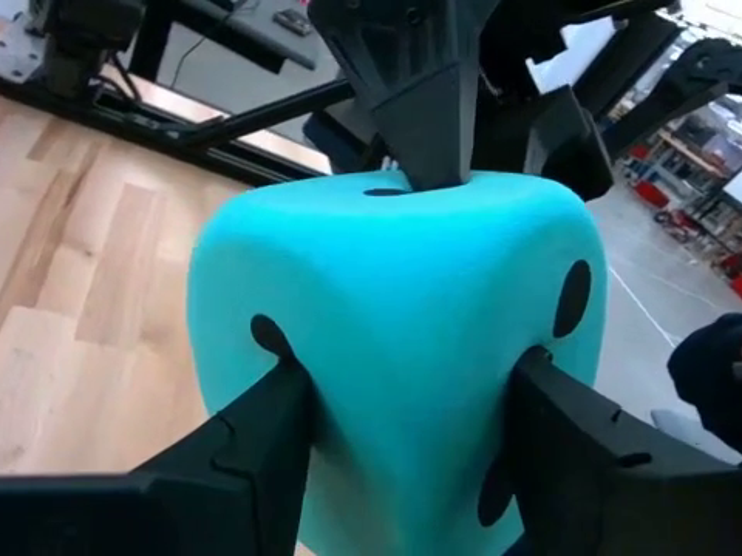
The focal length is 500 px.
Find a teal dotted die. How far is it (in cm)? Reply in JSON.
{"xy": [413, 284], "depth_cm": 8.2}
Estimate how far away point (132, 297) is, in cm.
40.9
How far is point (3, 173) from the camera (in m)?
0.438
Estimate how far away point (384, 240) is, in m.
0.086
